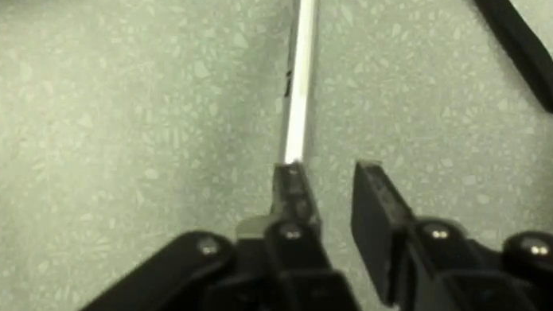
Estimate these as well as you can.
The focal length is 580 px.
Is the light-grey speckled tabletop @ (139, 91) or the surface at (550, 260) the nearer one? the surface at (550, 260)
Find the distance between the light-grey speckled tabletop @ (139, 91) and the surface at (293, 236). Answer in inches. roughly 5.5 in
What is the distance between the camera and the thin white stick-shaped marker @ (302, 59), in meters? roughly 0.250 m
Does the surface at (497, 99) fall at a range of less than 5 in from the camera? no
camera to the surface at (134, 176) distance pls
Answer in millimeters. roughly 247 mm
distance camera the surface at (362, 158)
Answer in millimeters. roughly 265 mm
